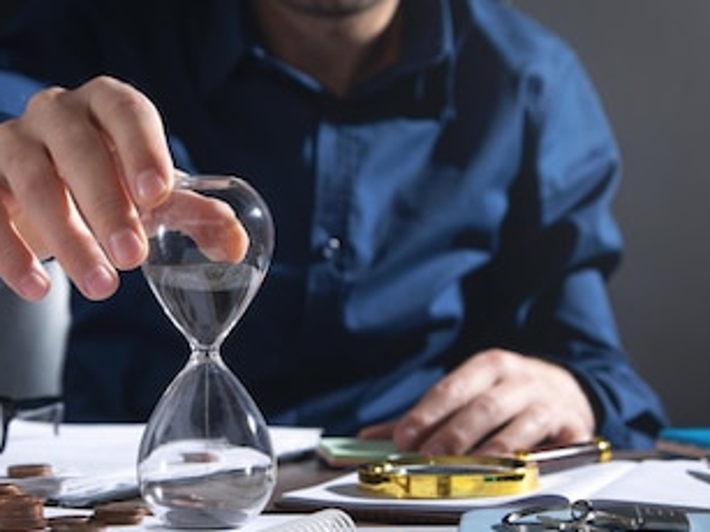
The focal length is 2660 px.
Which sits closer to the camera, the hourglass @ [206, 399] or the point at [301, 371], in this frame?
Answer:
The hourglass @ [206, 399].
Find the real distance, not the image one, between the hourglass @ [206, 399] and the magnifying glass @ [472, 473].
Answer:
0.16 m.
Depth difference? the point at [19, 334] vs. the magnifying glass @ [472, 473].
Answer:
0.73 m.
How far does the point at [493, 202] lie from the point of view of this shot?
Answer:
1.93 m.
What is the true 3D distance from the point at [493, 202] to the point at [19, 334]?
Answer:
0.36 m.
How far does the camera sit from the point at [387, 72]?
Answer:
1.94 m.
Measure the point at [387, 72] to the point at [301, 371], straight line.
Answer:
0.23 m.
